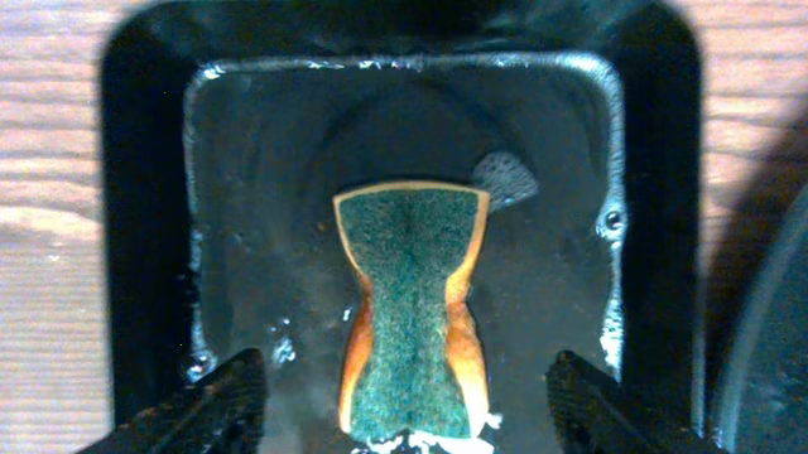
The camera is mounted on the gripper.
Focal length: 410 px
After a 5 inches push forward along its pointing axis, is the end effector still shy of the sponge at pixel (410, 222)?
no

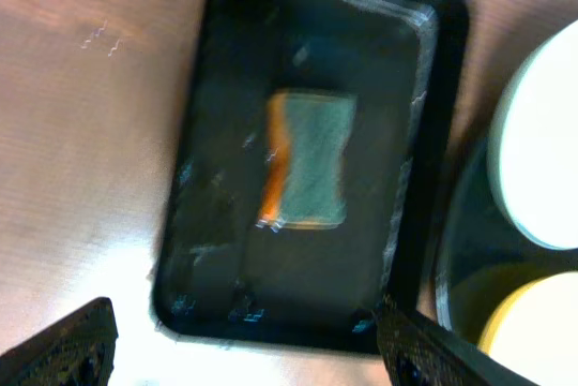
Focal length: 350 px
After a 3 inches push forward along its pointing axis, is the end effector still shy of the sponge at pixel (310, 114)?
yes

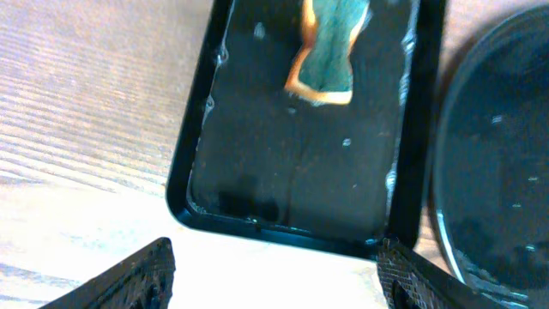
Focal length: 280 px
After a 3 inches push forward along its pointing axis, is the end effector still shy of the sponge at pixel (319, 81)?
yes

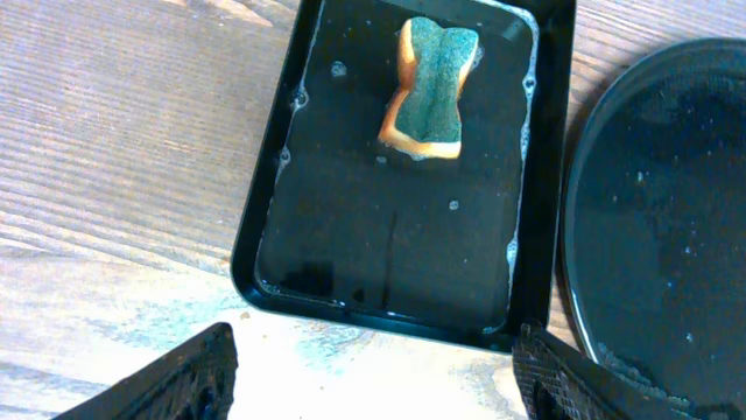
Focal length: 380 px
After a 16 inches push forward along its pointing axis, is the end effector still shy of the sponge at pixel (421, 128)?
no

